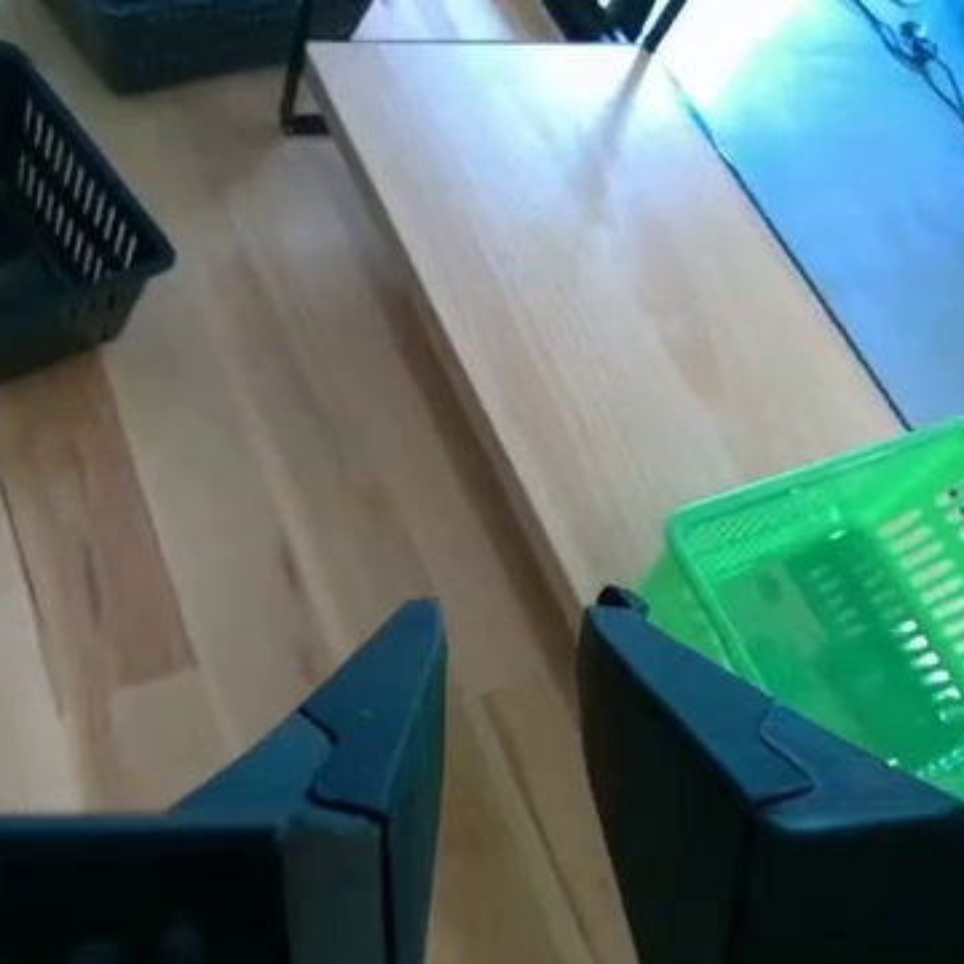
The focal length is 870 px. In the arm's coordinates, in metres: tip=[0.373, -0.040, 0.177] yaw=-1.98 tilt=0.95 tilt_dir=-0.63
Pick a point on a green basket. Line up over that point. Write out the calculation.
Green basket: at (914, 617)
Spot straight below the gripper: (285, 858)
Gap right in the image ≈ 0.228 m
Gap up in the image ≈ 0.091 m
Image right, in the arm's axes = (cos(yaw), sin(yaw)) = (cos(-1.98), sin(-1.98)) = (-0.398, -0.917)
Image up, in the arm's axes = (-sin(yaw), cos(yaw)) = (0.917, -0.398)
Move = gap right × image right + gap up × image up = 0.228 × (-0.398, -0.917) + 0.091 × (0.917, -0.398) = (-0.007, -0.245) m
New position = tip + move = (0.373, -0.040) + (-0.007, -0.245) = (0.366, -0.285) m
Distance to move = √((-0.007)² + (-0.245)²) = 0.245 m
Lined up before moving (within 0.02 m)? 0.245 ≥ 0.02, so no
